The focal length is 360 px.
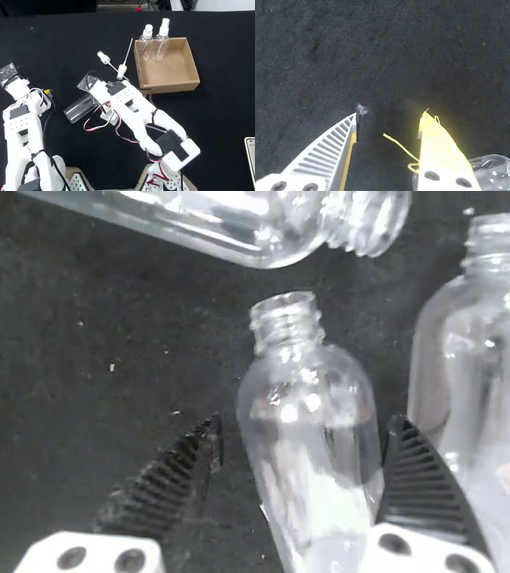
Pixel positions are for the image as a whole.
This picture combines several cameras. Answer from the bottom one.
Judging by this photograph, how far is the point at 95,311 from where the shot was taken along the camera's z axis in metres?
0.124

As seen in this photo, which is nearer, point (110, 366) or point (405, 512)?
point (405, 512)

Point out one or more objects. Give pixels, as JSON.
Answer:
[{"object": "uncapped bottle", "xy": [310, 462]}]

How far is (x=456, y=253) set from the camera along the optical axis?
0.365 ft

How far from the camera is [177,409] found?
138 mm

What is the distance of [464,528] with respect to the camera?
78mm

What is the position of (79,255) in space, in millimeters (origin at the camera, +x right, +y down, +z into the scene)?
(-55, -39, 117)

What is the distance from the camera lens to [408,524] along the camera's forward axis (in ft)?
0.268

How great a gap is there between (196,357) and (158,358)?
0.014 m

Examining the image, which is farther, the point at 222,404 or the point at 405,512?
the point at 222,404

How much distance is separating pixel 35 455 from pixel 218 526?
0.082m

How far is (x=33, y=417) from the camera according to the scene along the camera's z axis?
14.2 centimetres

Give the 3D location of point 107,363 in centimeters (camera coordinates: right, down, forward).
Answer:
(-5.2, -0.5, 13.2)

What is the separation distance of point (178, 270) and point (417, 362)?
8.6 cm

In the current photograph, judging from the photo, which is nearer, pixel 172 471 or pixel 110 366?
pixel 172 471

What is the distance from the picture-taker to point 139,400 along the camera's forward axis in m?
0.137

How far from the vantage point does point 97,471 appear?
0.497 ft
